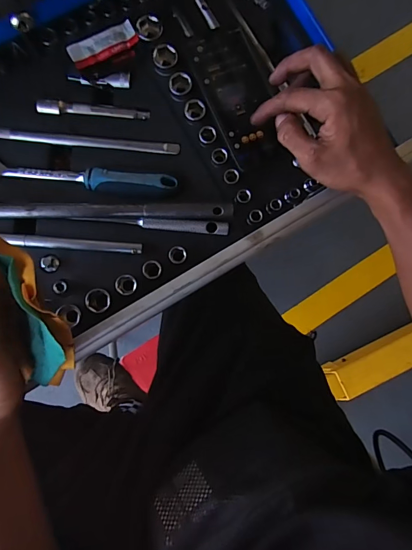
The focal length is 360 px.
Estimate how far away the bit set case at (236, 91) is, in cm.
41.5
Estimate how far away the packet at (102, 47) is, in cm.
41.7
